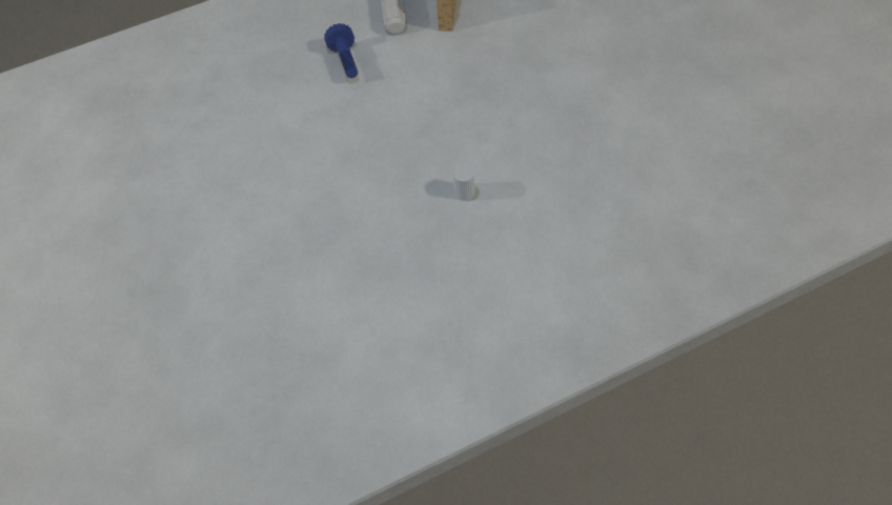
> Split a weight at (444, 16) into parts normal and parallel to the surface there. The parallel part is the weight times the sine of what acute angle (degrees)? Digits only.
90
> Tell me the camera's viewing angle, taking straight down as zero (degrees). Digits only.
32
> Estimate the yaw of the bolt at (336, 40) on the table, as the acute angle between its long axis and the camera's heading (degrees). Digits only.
13
